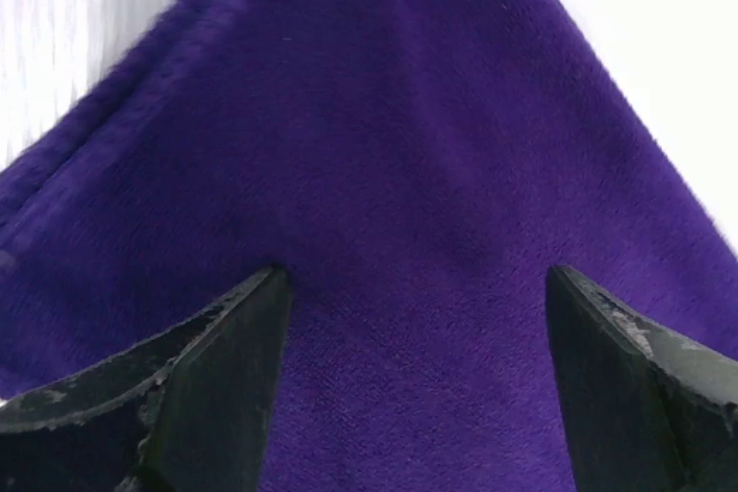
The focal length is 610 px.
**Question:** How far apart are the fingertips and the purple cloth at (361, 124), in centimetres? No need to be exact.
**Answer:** 4 centimetres

